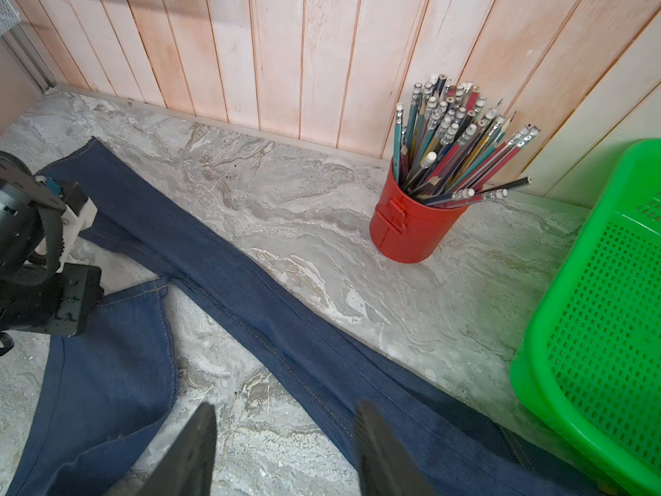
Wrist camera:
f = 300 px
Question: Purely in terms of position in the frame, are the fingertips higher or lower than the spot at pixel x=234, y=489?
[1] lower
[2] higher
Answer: 2

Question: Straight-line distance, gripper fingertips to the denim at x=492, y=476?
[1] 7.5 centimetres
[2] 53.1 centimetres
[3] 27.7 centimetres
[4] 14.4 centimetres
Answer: 3

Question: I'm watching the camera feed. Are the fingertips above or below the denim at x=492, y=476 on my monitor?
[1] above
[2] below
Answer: 1

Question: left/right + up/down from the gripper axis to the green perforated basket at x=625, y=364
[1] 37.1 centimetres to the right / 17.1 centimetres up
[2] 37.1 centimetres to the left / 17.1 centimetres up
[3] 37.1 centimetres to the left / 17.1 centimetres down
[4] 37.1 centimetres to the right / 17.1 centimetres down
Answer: 4

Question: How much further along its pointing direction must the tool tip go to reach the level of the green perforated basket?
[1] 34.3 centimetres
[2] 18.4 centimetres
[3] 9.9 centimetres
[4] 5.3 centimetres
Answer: 2

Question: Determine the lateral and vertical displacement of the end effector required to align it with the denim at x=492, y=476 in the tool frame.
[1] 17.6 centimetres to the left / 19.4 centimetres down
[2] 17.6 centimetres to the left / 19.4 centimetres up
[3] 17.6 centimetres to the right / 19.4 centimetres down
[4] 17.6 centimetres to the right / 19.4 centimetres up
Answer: 3

